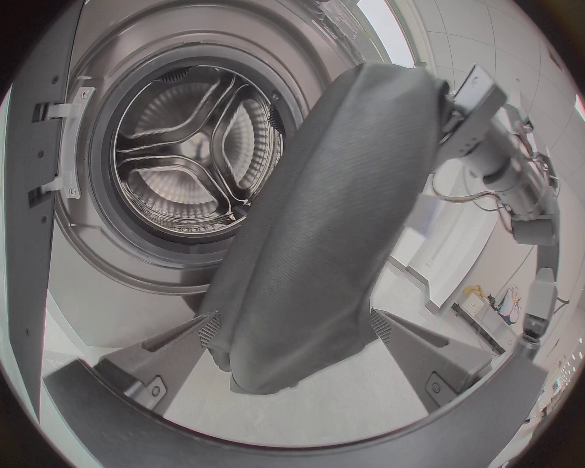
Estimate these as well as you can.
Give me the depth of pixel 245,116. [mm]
404 mm
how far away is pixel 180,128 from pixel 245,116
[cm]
19 cm
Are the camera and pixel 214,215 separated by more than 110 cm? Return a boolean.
False
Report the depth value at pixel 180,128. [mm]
308 mm
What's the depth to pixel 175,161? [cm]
35 cm
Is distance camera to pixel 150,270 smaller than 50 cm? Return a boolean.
True
